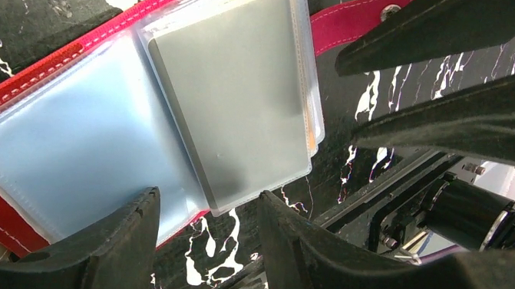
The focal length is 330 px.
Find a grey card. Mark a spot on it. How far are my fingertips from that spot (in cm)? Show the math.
Where the fingertips would meet: pixel (206, 196), depth: about 14.9 cm
Grey card: pixel (226, 57), depth: about 12.3 cm
Forward = object depth - fingertip depth = 12.3 - 14.9 = -2.6 cm
Right of the fingertips: about 0.8 cm
Down from the fingertips: about -5.4 cm
Distance = sqrt(forward^2 + right^2 + down^2) = sqrt((-2.6)^2 + 0.8^2 + (-5.4)^2) = 6.0 cm
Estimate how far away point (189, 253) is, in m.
0.186
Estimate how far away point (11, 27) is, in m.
0.102
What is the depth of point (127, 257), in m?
0.094
